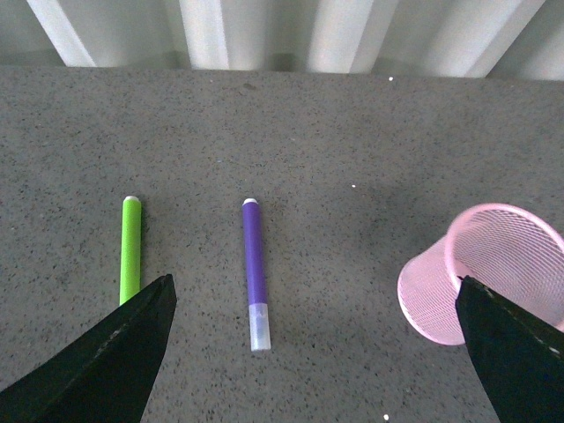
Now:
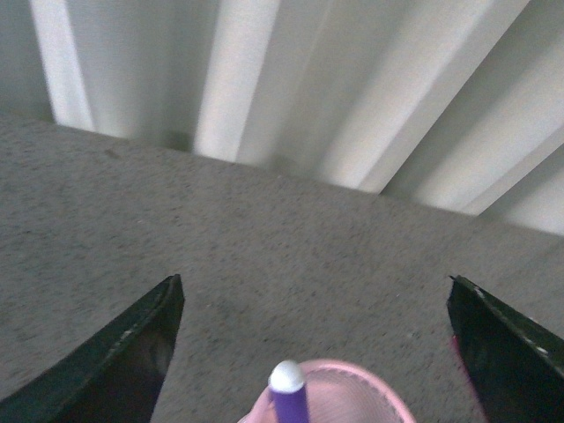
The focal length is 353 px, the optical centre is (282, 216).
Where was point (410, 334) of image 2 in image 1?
[532, 200]
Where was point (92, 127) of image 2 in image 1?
[227, 66]
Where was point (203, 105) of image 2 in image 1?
[319, 24]
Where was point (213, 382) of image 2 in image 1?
[382, 248]
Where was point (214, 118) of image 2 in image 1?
[331, 35]
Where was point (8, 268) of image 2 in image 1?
[218, 187]
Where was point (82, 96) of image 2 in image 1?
[222, 40]
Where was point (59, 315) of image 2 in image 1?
[263, 215]
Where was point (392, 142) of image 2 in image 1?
[507, 21]
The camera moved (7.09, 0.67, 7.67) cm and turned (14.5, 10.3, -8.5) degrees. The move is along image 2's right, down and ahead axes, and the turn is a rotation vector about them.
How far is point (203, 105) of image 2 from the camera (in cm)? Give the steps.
Same point in image 1: (319, 24)
Lens distortion: small
With the camera's turn undone = (319, 24) rotated by (-14.5, -10.3, 8.5) degrees = (274, 131)
Parallax in x = 274 - 203 = 71 px
Pixels from centre = 274 - 282 = -8 px
Depth = (focal length * move right - pixels from centre * move ahead) / parallax = (353 * 7.09 - (-8) * 7.67) / 71 = (2502.77 - (-61.36)) / 71 = 2564.13 / 71 = 36.1 cm
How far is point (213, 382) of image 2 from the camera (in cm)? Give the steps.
Same point in image 1: (382, 248)
Lens distortion: small
With the camera's turn undone = (382, 248) rotated by (-14.5, -10.3, 8.5) degrees = (307, 350)
Parallax in x = 307 - 213 = 94 px
Pixels from centre = 307 - 282 = 25 px
Depth = (focal length * move right - pixels from centre * move ahead) / parallax = (353 * 7.09 - 25 * 7.67) / 94 = (2502.77 - 191.75) / 94 = 2311.02 / 94 = 24.6 cm
